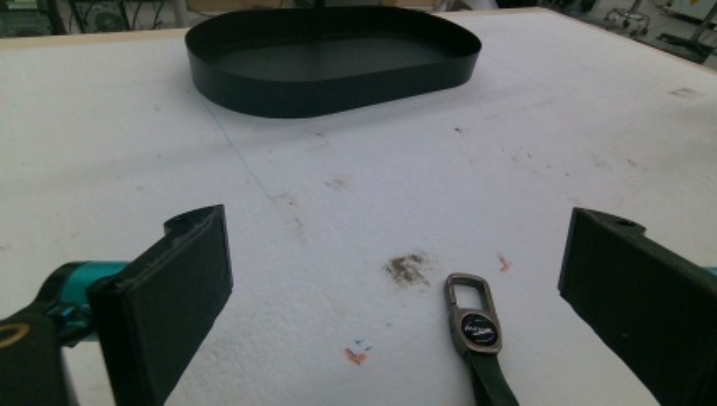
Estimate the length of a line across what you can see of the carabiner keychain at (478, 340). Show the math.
Actual size ≈ 2.0 cm
Edge pixels: (455, 346), (500, 336)
Apparent size = √((500 − 455)² + (346 − 336)²) = 46 px
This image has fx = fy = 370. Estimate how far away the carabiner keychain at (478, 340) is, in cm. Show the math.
Distance = focal length × actual size / apparent size = 370 × 2.0 / 46 = 16.1 cm
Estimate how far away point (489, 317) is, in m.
0.166
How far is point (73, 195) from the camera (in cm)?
19.8
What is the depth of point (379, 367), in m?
0.150
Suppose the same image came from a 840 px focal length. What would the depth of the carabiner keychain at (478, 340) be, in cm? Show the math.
Distance = focal length × actual size / apparent size = 840 × 2.0 / 46 = 36.5 cm
